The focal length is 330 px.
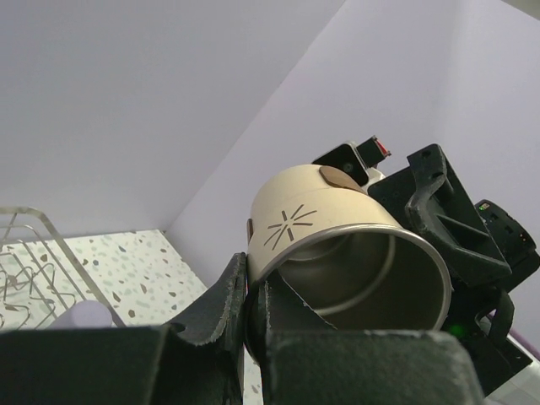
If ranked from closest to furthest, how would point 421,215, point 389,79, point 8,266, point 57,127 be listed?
point 421,215 < point 57,127 < point 8,266 < point 389,79

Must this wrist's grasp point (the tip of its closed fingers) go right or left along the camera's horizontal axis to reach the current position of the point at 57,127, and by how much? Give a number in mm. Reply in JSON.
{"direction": "left", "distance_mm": 323}

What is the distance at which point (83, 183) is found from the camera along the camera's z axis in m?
0.613

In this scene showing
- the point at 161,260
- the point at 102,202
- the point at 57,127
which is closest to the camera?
the point at 57,127

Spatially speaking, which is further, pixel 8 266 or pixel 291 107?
pixel 291 107

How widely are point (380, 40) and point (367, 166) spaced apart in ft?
1.945

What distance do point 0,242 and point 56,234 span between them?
0.386 feet

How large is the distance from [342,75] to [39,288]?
754mm

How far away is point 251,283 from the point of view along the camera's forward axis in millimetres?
110

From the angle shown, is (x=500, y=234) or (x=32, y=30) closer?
(x=500, y=234)

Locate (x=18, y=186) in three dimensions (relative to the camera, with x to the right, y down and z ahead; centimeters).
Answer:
(-40.9, -3.0, 51.7)

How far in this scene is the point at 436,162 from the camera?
0.216 meters

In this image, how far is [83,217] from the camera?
0.677 meters

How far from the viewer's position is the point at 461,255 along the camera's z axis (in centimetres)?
15.6

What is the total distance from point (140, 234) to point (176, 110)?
363mm

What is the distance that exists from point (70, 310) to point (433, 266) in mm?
441

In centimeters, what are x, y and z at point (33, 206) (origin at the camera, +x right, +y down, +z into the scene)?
(-42.0, 0.2, 56.5)

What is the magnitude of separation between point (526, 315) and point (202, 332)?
0.778 meters

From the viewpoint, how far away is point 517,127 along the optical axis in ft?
2.104

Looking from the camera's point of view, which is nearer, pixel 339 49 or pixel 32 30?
pixel 32 30

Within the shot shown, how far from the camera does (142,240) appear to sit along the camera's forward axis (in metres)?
0.839

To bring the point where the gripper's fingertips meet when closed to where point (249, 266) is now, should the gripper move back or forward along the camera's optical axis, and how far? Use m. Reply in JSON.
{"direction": "back", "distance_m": 0.023}

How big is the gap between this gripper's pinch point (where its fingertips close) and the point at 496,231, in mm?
215

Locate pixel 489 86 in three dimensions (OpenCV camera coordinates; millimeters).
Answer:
(435, -241, 660)

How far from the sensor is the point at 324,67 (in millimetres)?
799

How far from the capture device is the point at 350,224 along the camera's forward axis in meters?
0.104

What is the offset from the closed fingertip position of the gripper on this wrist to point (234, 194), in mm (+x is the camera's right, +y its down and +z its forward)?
(-101, -53, 747)
